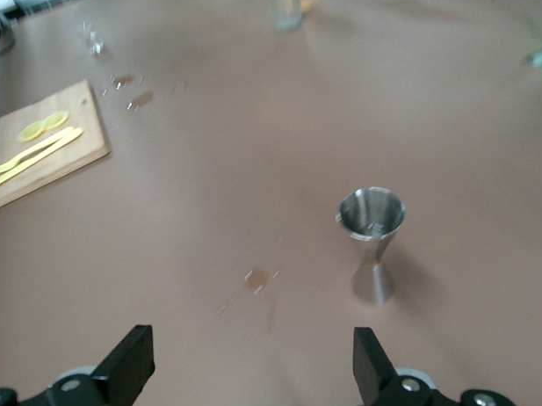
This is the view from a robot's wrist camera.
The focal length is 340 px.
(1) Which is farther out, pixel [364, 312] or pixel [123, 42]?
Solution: pixel [123, 42]
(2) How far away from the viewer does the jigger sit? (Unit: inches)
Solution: 9.5
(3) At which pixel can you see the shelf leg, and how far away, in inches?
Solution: not in frame
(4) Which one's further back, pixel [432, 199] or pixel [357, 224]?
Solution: pixel [432, 199]
